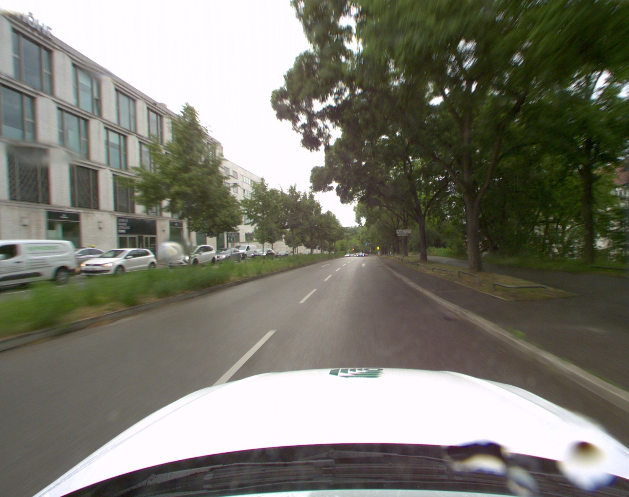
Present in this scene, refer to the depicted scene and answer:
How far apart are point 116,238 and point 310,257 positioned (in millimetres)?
17357

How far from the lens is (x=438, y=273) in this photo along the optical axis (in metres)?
14.2

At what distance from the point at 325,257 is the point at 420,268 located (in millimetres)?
24740

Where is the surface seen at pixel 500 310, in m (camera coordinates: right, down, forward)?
(3.82, 1.25, 6.28)

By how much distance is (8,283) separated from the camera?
41.7ft

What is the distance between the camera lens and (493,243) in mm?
26788

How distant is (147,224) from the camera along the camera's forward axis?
35861 millimetres

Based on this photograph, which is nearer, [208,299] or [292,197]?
[208,299]

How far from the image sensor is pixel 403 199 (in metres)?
23.2

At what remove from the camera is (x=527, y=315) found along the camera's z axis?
224 inches

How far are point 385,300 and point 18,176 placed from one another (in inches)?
1051

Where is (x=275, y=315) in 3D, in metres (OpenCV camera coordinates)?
(-0.81, 1.47, 7.53)

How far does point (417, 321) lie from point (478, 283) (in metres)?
4.26

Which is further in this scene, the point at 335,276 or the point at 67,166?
the point at 67,166

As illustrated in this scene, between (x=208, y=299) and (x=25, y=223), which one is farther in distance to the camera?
(x=25, y=223)

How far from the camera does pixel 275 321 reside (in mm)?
6967

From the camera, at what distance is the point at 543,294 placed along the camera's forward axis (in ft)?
23.6

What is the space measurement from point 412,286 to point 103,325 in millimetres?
8980

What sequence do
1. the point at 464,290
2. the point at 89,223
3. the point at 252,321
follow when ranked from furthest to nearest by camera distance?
the point at 89,223 > the point at 464,290 > the point at 252,321

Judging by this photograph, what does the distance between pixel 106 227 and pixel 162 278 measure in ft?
80.1

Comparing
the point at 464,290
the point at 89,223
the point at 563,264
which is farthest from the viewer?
the point at 89,223

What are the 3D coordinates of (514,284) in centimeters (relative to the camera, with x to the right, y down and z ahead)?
(581, 104, 888)

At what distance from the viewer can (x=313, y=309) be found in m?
7.98
